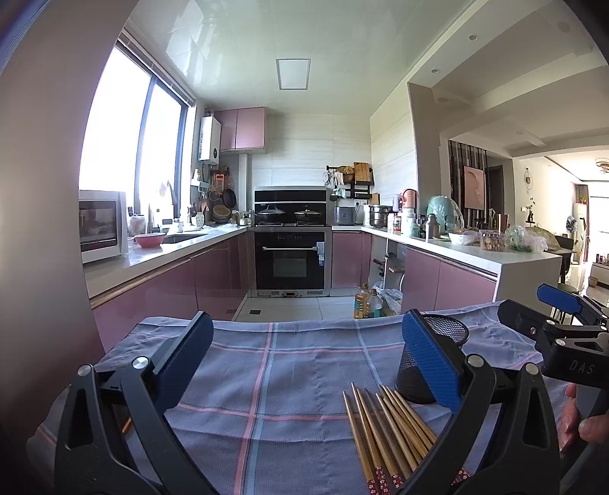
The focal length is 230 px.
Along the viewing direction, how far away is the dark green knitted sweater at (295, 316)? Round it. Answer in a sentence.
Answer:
This image doesn't seem to have a dark green knitted sweater in it.
Compute the depth of point (217, 391) in camera coordinates. Round it. Answer in a sentence.
Answer:
The distance between the camera and point (217, 391) comes out to 25 cm.
I want to know how far the blue plaid tablecloth at (297, 366) is from the camera. Round it. Answer in a sentence.
Answer:
The blue plaid tablecloth at (297, 366) lies at roughly 33 cm from the camera.
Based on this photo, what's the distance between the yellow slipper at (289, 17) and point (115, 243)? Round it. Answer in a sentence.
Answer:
I can't answer that: there isn't a yellow slipper in the photo.
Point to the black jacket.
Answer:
I don't see a black jacket.
